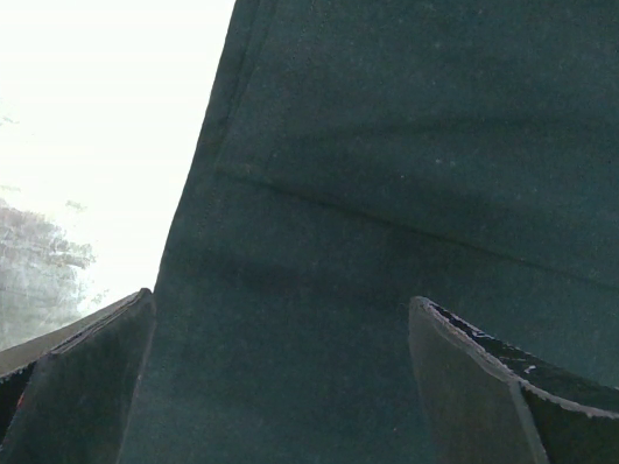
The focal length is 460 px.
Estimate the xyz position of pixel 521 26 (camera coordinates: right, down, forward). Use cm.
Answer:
(9.8, -9.5, 21.5)

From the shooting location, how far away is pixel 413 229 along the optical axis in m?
0.229

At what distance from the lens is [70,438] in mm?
92

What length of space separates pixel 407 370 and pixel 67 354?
0.190m

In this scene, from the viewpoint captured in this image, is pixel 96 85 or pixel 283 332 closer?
pixel 96 85

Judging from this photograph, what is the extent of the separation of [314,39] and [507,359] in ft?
0.550

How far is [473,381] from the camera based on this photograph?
9.2cm

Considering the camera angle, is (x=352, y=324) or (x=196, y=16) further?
(x=352, y=324)

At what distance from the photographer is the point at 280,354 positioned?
237 millimetres

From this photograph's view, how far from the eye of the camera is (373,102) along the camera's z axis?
0.216 meters

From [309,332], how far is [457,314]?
0.078m

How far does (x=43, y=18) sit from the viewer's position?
20.1 centimetres

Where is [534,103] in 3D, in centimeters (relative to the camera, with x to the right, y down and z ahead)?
(10.7, -6.1, 22.1)

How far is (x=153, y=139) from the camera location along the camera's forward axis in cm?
21.3

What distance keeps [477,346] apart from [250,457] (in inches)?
7.50

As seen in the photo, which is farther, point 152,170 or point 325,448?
point 325,448

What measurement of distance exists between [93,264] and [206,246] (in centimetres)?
5.7

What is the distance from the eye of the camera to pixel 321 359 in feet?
0.784

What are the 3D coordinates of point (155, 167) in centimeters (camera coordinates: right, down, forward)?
(-7.3, -3.1, 21.6)

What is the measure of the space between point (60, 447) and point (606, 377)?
0.898 ft

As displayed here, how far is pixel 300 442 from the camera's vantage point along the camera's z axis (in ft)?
0.808
